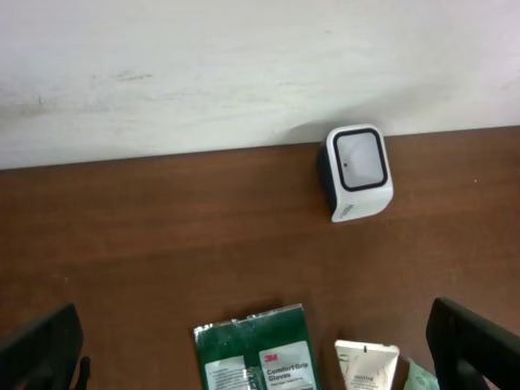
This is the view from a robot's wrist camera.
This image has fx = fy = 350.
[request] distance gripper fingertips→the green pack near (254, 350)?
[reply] Something like 37.6 centimeters.
